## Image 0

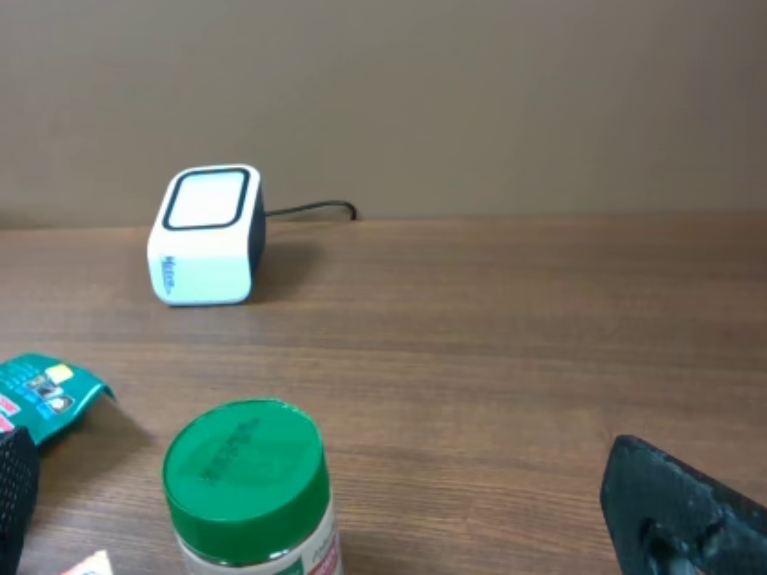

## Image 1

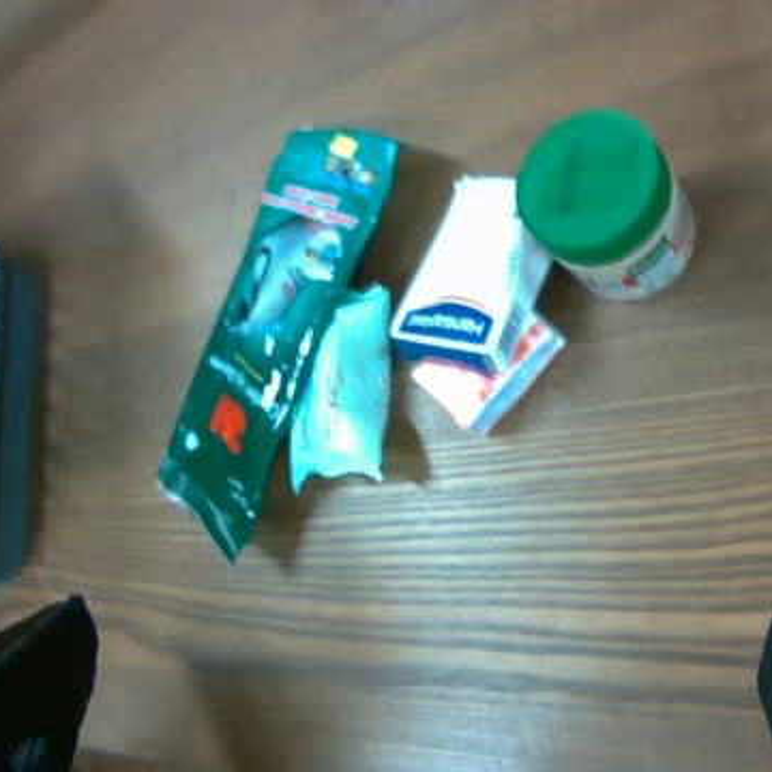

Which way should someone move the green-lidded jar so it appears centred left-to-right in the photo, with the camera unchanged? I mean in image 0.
right
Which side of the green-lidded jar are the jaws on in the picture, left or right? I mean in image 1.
left
